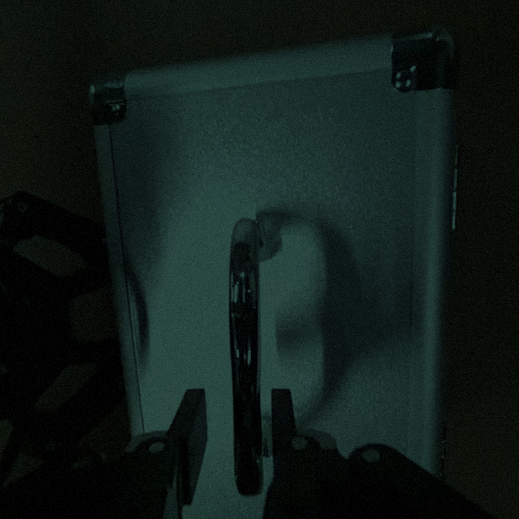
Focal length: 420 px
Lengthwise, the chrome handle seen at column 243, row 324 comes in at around 96 mm.
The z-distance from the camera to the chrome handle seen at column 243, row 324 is 134 mm.
